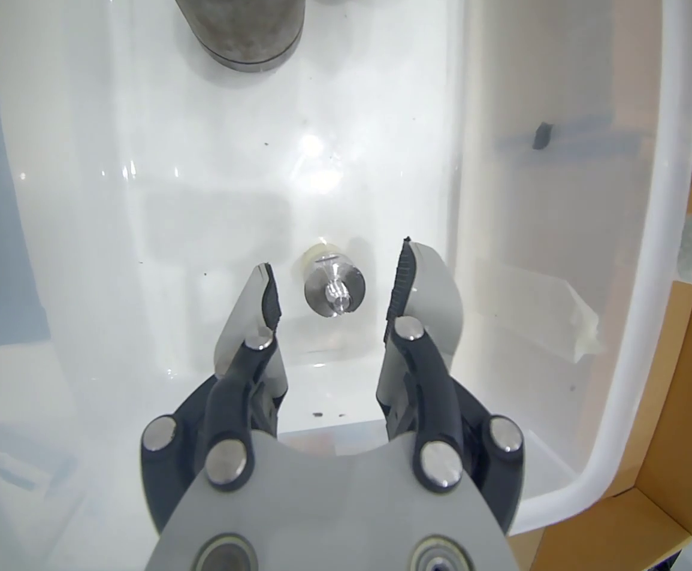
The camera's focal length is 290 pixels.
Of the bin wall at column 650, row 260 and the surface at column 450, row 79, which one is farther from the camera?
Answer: The surface at column 450, row 79
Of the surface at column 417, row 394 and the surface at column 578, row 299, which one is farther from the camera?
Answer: The surface at column 578, row 299
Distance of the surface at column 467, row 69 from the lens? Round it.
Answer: 5 inches
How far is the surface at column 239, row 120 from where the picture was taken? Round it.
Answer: 5 inches
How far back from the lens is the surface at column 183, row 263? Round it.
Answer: 6 inches
